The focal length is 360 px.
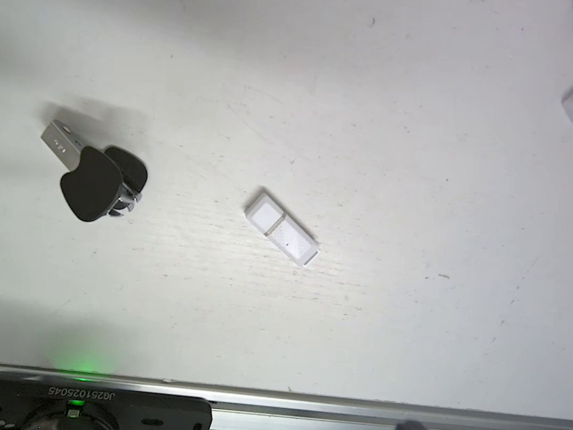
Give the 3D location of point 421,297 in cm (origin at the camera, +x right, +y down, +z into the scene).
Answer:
(9.7, 5.8, 28.1)

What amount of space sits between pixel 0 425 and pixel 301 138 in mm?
253

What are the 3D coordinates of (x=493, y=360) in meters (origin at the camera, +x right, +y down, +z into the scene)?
(0.171, 0.116, 0.329)

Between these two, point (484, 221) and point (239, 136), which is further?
point (484, 221)

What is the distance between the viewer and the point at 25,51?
0.516ft

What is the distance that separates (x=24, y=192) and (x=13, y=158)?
0.058ft

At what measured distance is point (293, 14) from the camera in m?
0.188

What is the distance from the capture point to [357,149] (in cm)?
22.5

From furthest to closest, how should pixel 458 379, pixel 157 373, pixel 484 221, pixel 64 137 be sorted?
1. pixel 458 379
2. pixel 484 221
3. pixel 157 373
4. pixel 64 137

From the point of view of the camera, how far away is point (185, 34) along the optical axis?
176mm

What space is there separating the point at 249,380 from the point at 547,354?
0.857 ft

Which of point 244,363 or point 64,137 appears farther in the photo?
point 244,363

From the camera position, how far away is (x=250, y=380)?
267mm

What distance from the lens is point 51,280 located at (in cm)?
19.8

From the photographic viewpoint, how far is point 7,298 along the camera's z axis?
0.634 feet

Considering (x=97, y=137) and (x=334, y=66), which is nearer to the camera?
(x=97, y=137)

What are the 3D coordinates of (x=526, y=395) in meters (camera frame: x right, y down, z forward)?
(0.216, 0.156, 0.358)

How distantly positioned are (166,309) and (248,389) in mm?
96

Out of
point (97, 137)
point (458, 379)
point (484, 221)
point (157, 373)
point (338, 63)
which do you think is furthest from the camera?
point (458, 379)

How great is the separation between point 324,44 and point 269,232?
100 millimetres

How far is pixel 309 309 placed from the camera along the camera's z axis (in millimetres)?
258

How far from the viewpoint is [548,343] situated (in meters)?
0.337
